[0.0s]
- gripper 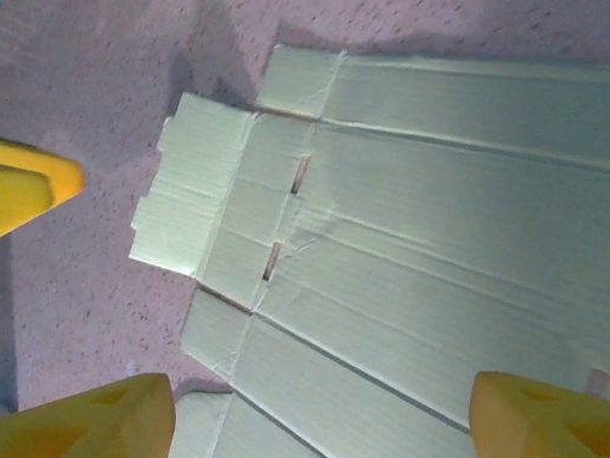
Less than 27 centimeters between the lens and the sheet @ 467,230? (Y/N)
Y
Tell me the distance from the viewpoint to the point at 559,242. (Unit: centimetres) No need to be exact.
16 centimeters
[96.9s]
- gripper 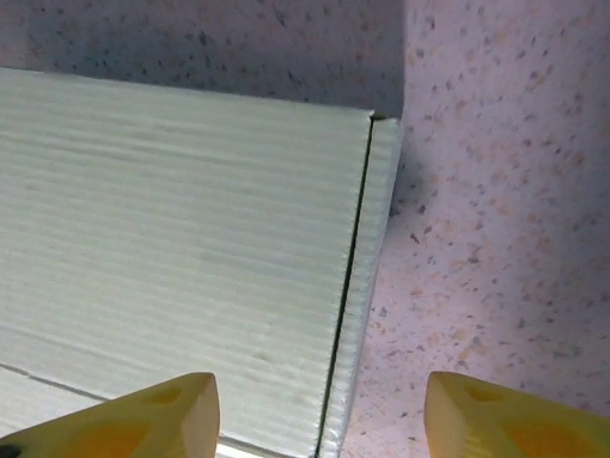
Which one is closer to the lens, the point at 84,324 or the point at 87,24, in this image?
the point at 84,324
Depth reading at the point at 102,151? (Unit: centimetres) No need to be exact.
15 centimeters
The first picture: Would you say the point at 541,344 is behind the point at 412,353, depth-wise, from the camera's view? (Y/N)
N
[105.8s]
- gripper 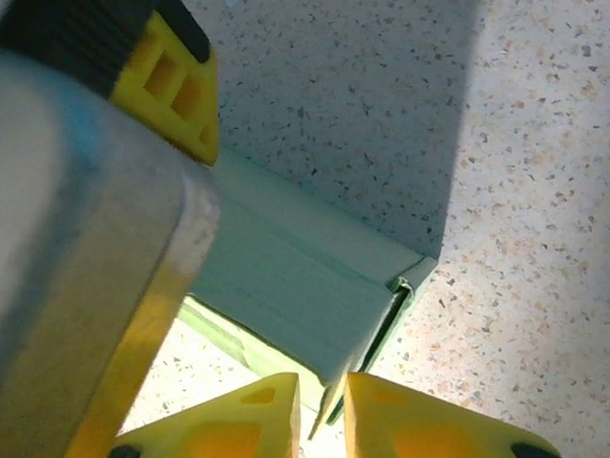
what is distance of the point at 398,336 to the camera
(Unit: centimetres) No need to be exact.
21 centimeters
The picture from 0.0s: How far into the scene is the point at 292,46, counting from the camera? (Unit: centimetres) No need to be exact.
25 centimeters
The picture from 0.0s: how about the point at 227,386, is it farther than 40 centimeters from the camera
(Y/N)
N
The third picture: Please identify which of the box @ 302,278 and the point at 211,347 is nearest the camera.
the box @ 302,278
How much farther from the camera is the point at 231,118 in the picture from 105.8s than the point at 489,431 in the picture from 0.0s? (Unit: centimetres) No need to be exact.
15 centimeters
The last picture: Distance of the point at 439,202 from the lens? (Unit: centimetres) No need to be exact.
20 centimeters
